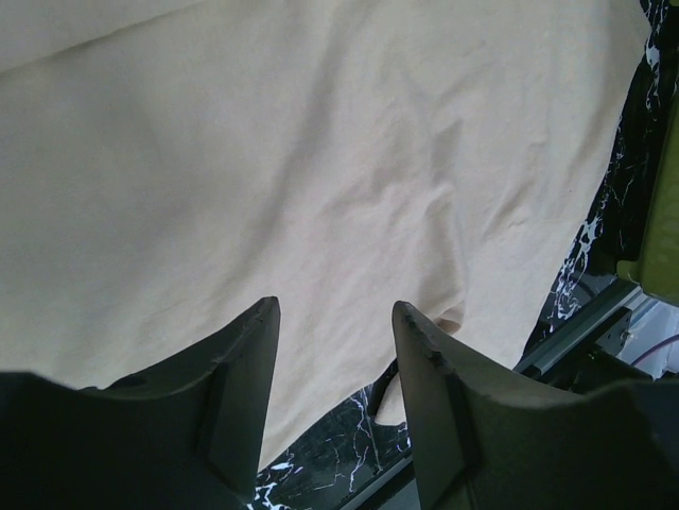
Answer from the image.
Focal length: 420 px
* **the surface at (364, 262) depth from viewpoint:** 241 mm
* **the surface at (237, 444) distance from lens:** 94 mm
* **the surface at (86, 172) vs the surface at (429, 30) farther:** the surface at (429, 30)
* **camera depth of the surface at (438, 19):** 212 mm
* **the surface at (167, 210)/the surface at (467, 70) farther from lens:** the surface at (467, 70)
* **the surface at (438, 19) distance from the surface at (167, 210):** 166 mm
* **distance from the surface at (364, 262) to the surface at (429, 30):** 127 mm
